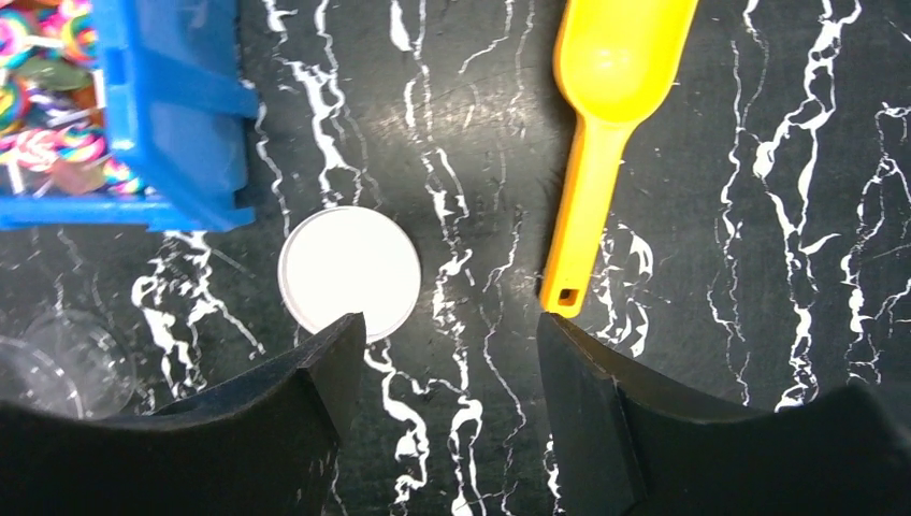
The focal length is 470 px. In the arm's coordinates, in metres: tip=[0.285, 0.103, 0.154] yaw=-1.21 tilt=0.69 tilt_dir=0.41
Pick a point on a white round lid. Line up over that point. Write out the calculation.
White round lid: at (349, 266)
Going straight down, the gripper lands at: (460, 252)
Error right in the image ≈ -0.068 m
Error up in the image ≈ -0.008 m
Image right, in the arm's axes = (cos(yaw), sin(yaw)) = (cos(-1.21), sin(-1.21)) = (0.353, -0.936)
Image up, in the arm's axes = (-sin(yaw), cos(yaw)) = (0.936, 0.353)
Move = error right × image right + error up × image up = -0.068 × (0.353, -0.936) + (-0.008) × (0.936, 0.353) = (-0.031, 0.061) m
Goal = tip + move = (0.285, 0.103) + (-0.031, 0.061) = (0.254, 0.164) m
Length of the move = √((-0.031)² + 0.061²) = 0.068 m
Lined up before moving (within 0.02 m)? 0.068 ≥ 0.02, so no
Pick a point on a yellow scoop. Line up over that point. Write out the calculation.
Yellow scoop: at (621, 38)
Going straight down, the gripper lands at: (460, 252)
Error right in the image ≈ 0.081 m
Error up in the image ≈ 0.113 m
Image right, in the arm's axes = (cos(yaw), sin(yaw)) = (cos(-1.21), sin(-1.21)) = (0.353, -0.936)
Image up, in the arm's axes = (-sin(yaw), cos(yaw)) = (0.936, 0.353)
Move = error right × image right + error up × image up = 0.081 × (0.353, -0.936) + 0.113 × (0.936, 0.353) = (0.134, -0.036) m
Goal = tip + move = (0.285, 0.103) + (0.134, -0.036) = (0.419, 0.067) m
Length of the move = √(0.134² + (-0.036)²) = 0.139 m
Lined up before moving (within 0.02 m)? 0.139 ≥ 0.02, so no
